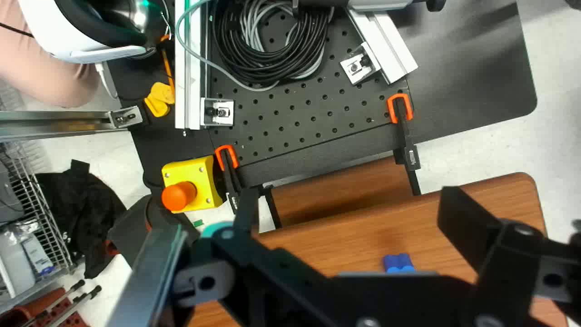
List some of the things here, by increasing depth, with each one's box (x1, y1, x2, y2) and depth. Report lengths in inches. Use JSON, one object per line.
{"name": "white VR headset", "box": [19, 0, 164, 64], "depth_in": 15.9}
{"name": "black perforated board", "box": [108, 0, 536, 185], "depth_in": 17.2}
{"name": "blue plastic block", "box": [383, 253, 415, 273], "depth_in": 17.3}
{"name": "orange and black clamp", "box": [387, 93, 421, 195], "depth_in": 17.5}
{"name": "black cable coil", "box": [212, 0, 329, 86], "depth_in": 17.7}
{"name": "black perforated board", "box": [208, 10, 408, 165], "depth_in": 18.9}
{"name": "yellow emergency stop box", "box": [162, 155, 223, 213], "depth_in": 19.3}
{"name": "orange and black clamp", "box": [215, 144, 242, 214], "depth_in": 20.2}
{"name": "black fabric bag", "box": [36, 160, 126, 279], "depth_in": 53.6}
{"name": "metal wire basket", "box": [0, 80, 74, 313], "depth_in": 54.4}

